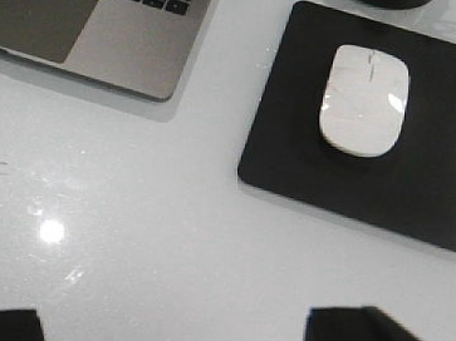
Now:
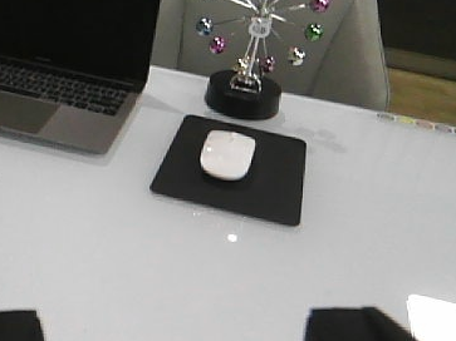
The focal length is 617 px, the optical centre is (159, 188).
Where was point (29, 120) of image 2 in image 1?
[52, 33]
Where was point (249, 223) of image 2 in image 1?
[391, 247]
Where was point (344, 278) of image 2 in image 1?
out of view
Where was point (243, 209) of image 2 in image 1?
[382, 216]
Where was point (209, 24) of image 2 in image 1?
out of view
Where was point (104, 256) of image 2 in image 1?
[164, 329]
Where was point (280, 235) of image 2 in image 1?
[441, 268]
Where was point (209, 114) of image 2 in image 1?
out of view
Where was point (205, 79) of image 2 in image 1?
out of view
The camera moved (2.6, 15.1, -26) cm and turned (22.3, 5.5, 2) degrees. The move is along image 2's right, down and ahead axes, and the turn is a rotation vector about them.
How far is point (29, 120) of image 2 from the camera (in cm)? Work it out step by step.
Match in image 1: (52, 33)
Lens distortion: small
Without the rotation = (52, 33) rotated by (-22.3, -5.5, -2) degrees = (-9, 281)
Shift in y = 281 - 120 = 161 px
Pixels from centre = 281 - 188 = 93 px
Depth = (focal length × move down - pixels from centre × move ahead) / shift = (617 × 15.1 - 93 × (-26)) / 161 = (9316.7 - (-2418)) / 161 = 11734.7 / 161 = 72.9 cm
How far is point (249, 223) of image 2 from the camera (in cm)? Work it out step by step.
Match in image 1: (391, 247)
Lens distortion: small
Without the rotation = (391, 247) rotated by (-22.3, -5.5, -2) degrees = (355, 498)
Shift in y = 498 - 223 = 275 px
Pixels from centre = 498 - 188 = 310 px
Depth = (focal length × move down - pixels from centre × move ahead) / shift = (617 × 15.1 - 310 × (-26)) / 275 = (9316.7 - (-8060)) / 275 = 17376.7 / 275 = 63.2 cm
